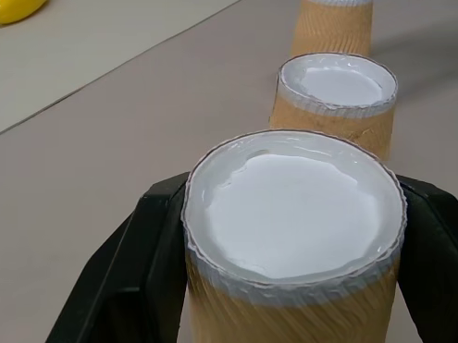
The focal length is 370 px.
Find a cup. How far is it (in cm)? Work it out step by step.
Pixel: (294, 215)
Opposite edges: (186, 255), (399, 255)
Size in pixels = 399 - 186 = 213 px
Real size ~ 4.3 cm
Depth = focal length * real size / size in pixels = 370 * 4.3 / 213 = 7.5 cm
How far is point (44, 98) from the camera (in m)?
0.299
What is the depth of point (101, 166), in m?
0.235
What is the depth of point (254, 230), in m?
0.079
